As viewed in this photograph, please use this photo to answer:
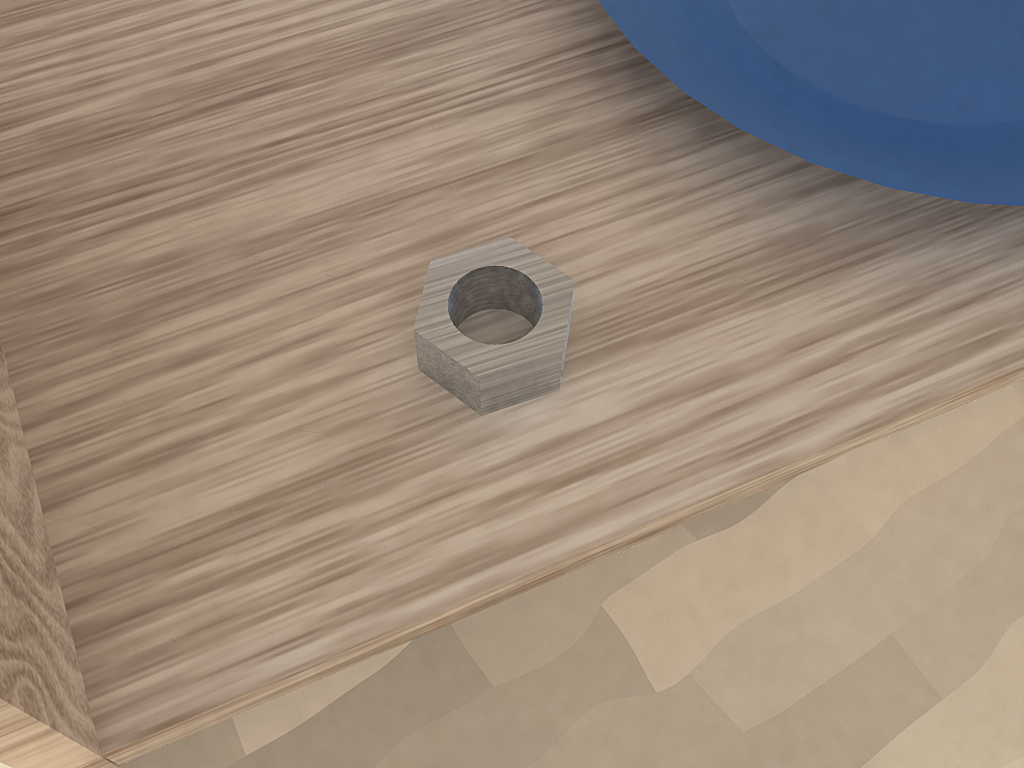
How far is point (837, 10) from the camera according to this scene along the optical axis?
0.960 ft

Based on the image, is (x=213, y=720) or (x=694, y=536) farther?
(x=694, y=536)

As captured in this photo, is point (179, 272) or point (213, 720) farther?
point (179, 272)

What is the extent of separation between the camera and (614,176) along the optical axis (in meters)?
0.268

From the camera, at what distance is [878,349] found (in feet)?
0.797

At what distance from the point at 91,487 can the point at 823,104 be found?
0.650ft

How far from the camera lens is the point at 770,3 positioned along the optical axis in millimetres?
294

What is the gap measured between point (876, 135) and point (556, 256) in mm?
86

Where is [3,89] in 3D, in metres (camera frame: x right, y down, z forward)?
(-0.135, -0.078, 0.281)

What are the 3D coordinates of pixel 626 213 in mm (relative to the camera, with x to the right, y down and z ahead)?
(28, -42, 262)

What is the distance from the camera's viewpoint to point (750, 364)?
0.789 feet

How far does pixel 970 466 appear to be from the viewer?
0.240 metres

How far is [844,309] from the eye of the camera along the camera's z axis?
0.814 ft

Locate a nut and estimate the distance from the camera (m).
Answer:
[487, 288], 0.240 m

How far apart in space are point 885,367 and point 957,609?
55 millimetres

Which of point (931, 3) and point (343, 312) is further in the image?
point (931, 3)

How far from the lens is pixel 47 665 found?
0.186m

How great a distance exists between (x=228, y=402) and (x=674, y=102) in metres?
0.139
